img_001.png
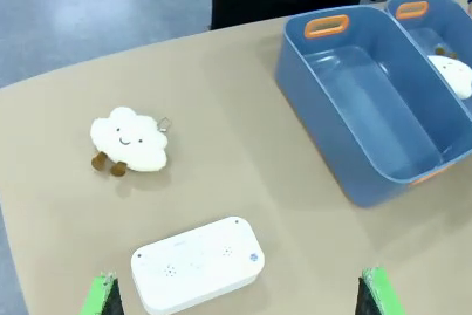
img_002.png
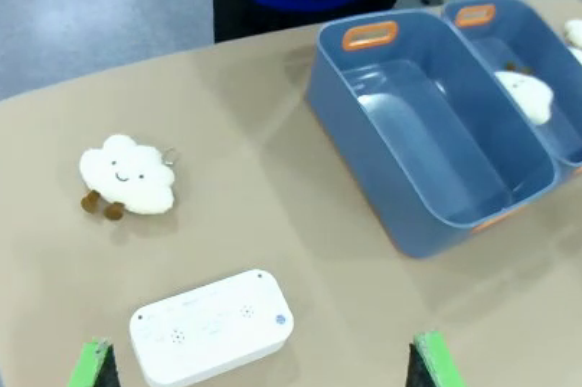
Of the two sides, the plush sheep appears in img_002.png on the left.
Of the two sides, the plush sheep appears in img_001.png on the left.
